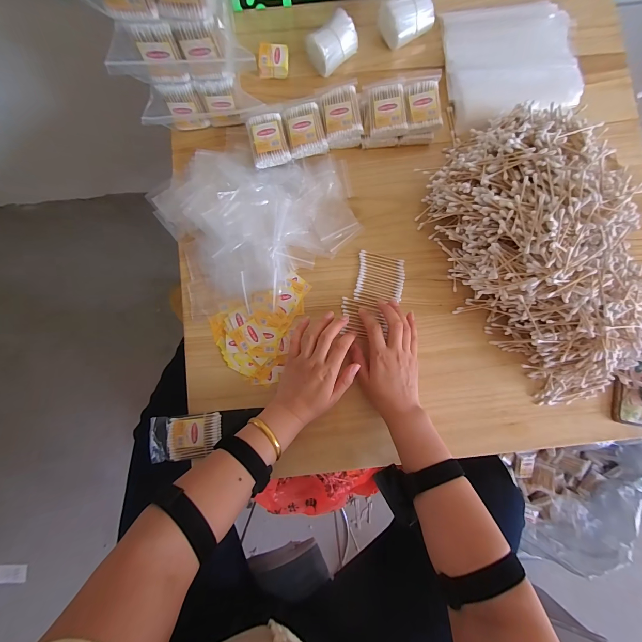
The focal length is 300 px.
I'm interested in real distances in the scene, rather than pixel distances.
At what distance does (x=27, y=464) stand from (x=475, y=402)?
1.33m

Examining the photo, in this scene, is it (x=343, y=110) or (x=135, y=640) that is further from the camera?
(x=343, y=110)

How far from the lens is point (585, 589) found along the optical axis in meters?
0.97

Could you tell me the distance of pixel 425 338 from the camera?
17.97 inches

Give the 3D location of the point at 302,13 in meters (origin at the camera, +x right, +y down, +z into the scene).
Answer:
(-0.033, -0.544, 0.534)

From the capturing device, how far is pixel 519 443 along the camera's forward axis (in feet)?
1.47

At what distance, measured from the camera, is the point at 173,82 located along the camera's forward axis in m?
0.41

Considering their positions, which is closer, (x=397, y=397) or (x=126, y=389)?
(x=397, y=397)

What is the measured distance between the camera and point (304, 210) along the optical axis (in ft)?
1.53

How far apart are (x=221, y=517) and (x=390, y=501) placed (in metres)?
0.22

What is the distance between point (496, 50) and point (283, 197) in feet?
1.43

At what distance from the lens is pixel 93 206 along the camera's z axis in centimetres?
94.5

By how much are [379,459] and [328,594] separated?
224 mm

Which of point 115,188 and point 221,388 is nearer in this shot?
point 221,388

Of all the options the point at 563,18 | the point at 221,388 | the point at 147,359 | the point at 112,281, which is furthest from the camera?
the point at 147,359

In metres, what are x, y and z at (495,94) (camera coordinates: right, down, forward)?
(0.293, -0.382, 0.511)

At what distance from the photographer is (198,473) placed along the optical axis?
1.051 feet

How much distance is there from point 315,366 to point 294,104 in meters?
0.40

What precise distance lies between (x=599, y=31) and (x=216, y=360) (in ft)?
2.83

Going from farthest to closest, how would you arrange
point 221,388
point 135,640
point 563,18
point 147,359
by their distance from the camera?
point 147,359 → point 563,18 → point 221,388 → point 135,640

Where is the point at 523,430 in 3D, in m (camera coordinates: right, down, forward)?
(0.304, 0.165, 0.447)

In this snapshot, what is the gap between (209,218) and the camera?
435 mm

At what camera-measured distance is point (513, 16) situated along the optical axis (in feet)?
1.64
